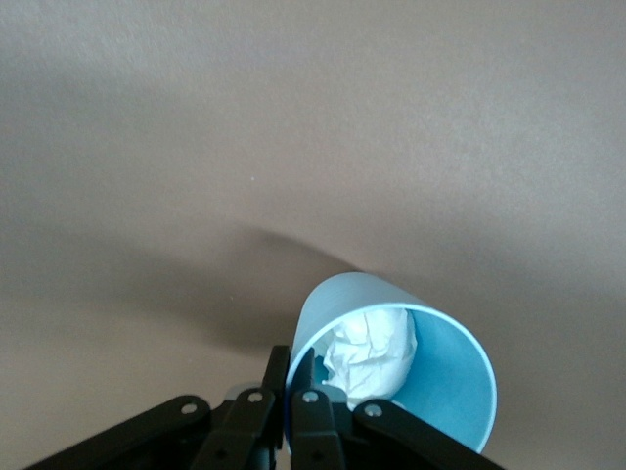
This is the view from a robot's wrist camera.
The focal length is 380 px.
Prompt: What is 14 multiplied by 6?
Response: 14 multiplied by 6 is 84.

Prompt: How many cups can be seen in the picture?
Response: Just one

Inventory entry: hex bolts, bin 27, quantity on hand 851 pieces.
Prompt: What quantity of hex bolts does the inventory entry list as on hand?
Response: 851 pieces

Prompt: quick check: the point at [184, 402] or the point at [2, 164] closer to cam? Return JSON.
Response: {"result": "point at [184, 402]"}

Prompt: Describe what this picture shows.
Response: A black gripper is at the rim of a light blue cup that has a crumpled white wad inside, against a plain greyish-beige surface.

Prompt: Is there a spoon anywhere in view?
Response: No

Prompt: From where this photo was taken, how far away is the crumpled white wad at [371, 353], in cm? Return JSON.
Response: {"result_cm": 18.8}

